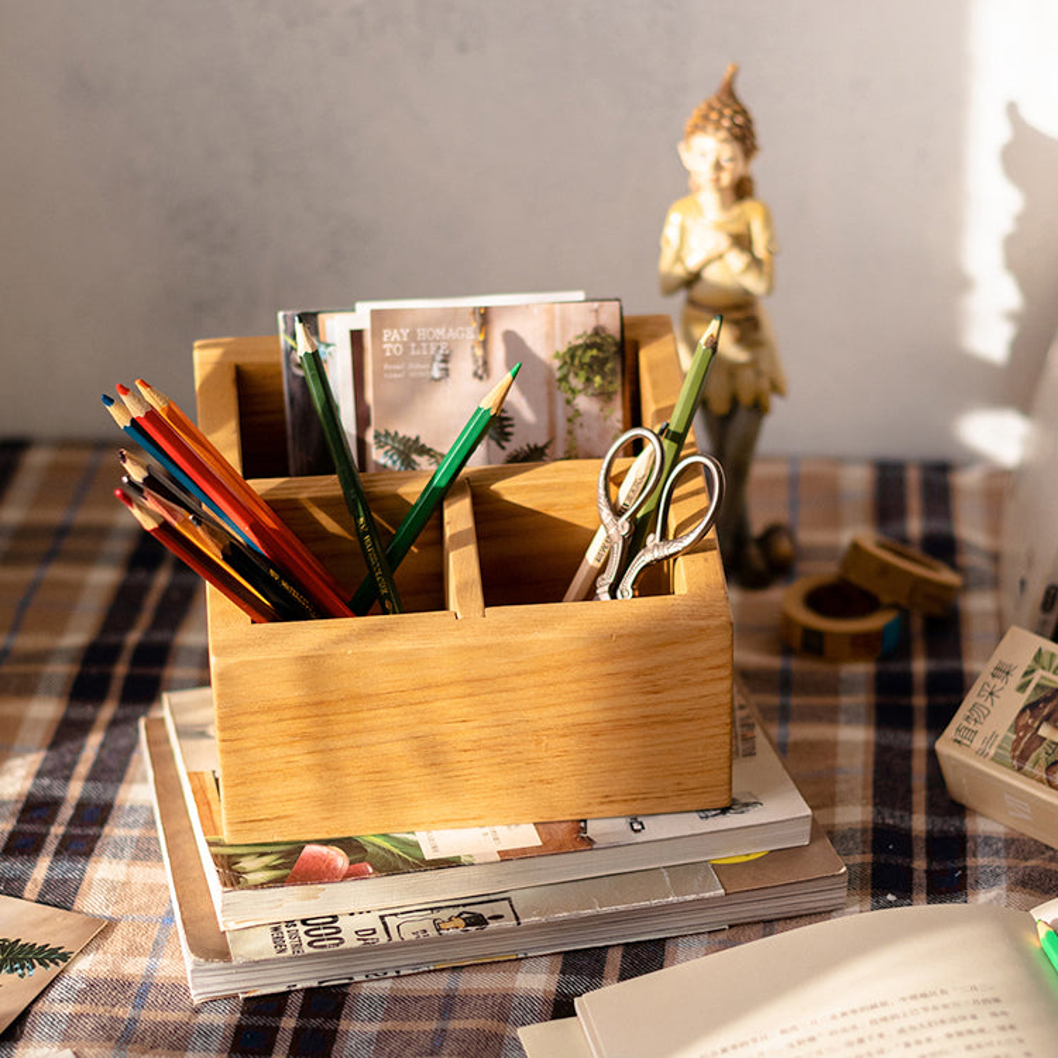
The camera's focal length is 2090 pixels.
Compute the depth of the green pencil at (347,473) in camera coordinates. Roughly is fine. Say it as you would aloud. Seventy centimetres
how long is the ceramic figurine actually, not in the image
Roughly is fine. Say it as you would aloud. Twenty-one centimetres
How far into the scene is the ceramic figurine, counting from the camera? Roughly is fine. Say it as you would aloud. Eighty-five centimetres
